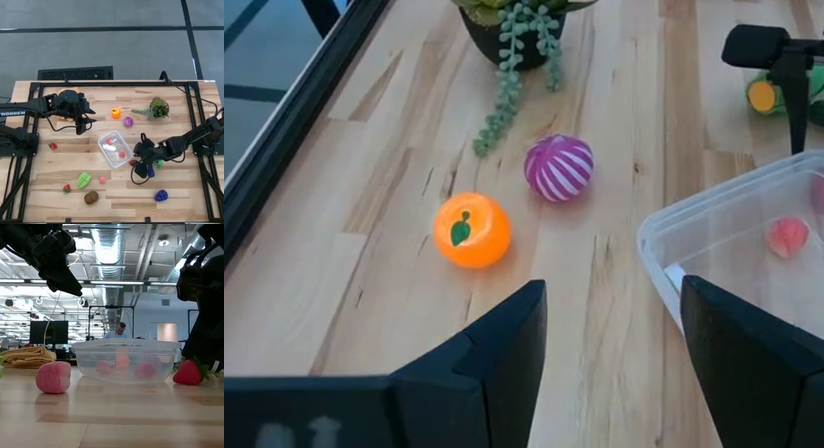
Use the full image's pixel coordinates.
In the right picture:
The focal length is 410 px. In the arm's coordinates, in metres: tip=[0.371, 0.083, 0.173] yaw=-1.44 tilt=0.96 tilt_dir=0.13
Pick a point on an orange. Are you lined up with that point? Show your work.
Orange: pixel (470, 229)
Spot straight below the gripper: (592, 418)
Gap right in the image ≈ -0.080 m
Gap up in the image ≈ 0.106 m
Image right, in the arm's axes = (cos(yaw), sin(yaw)) = (cos(-1.44), sin(-1.44)) = (0.130, -0.991)
Image up, in the arm's axes = (-sin(yaw), cos(yaw)) = (0.991, 0.130)
Move = gap right × image right + gap up × image up = -0.080 × (0.130, -0.991) + 0.106 × (0.991, 0.130) = (0.095, 0.093) m
Target = tip + move = (0.371, 0.083) + (0.095, 0.093) = (0.466, 0.176) m
Distance to move = √(0.095² + 0.093²) = 0.133 m
Lined up (within 0.02 m)? 0.133 ≥ 0.02, so no
